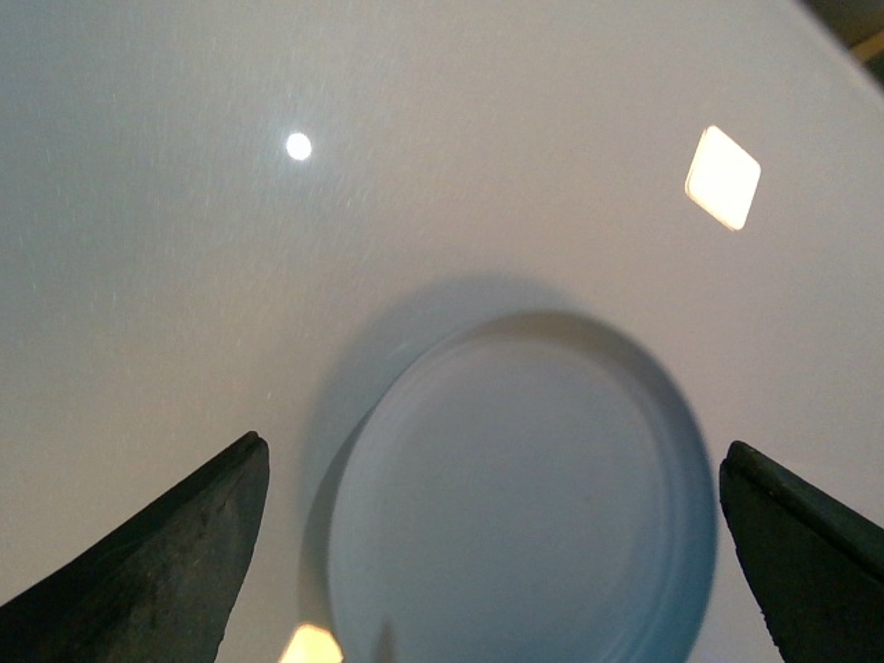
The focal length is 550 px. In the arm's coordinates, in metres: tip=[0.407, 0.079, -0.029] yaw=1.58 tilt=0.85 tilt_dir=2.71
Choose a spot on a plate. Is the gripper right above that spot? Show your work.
Plate: pixel (522, 517)
Where the gripper would land: (309, 456)
Error right in the image ~ 0.101 m
Error up in the image ~ -0.026 m
Image right, in the arm's axes = (cos(yaw), sin(yaw)) = (cos(1.58), sin(1.58)) = (-0.009, 1.000)
Image up, in the arm's axes = (-sin(yaw), cos(yaw)) = (-1.000, -0.009)
Move = error right * image right + error up * image up = 0.101 * (-0.009, 1.000) + (-0.026) * (-1.000, -0.009) = (0.025, 0.101) m
New position = tip + move = (0.407, 0.079) + (0.025, 0.101) = (0.432, 0.180) m
Length of the move = sqrt(0.025**2 + 0.101**2) = 0.104 m
Lined up (within 0.02 m)? 0.104 >= 0.02, so no
